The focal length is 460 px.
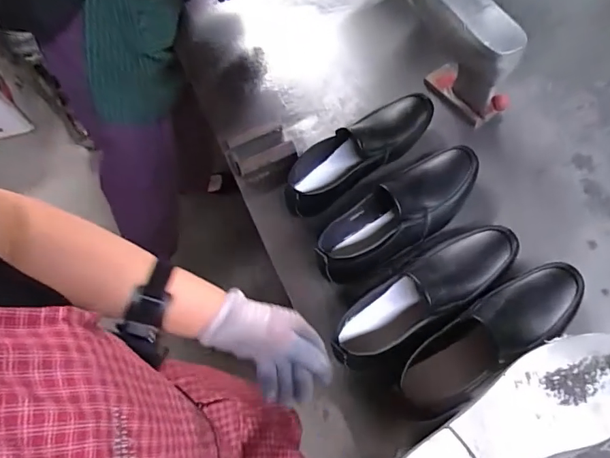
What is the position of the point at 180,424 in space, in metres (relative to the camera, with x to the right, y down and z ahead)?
(-0.103, 0.162, 0.390)

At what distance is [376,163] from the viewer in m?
0.729

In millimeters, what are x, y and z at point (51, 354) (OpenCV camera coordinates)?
(-144, 72, 275)

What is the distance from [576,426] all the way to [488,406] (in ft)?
0.253

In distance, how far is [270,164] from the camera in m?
0.798

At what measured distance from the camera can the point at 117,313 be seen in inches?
18.07

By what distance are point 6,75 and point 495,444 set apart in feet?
6.169

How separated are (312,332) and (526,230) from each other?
1.302 ft

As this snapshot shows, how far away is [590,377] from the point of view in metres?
0.411

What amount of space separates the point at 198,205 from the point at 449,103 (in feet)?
3.645

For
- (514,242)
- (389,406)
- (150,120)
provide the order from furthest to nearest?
(150,120)
(514,242)
(389,406)

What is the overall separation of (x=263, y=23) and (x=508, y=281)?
780 mm

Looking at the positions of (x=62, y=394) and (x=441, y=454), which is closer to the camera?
(x=62, y=394)

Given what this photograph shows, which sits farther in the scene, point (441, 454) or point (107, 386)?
point (441, 454)

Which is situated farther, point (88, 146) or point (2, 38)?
point (88, 146)

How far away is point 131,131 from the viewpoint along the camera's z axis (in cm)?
104.7

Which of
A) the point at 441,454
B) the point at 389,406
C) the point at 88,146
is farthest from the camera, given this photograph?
the point at 88,146

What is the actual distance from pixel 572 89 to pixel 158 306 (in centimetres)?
76.3

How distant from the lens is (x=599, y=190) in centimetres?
69.8

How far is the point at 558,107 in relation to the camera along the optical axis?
0.765 metres

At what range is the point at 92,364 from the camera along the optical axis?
298 mm

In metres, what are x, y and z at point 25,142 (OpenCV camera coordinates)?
(-1.046, -0.325, 1.818)

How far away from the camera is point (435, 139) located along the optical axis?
76.5 cm
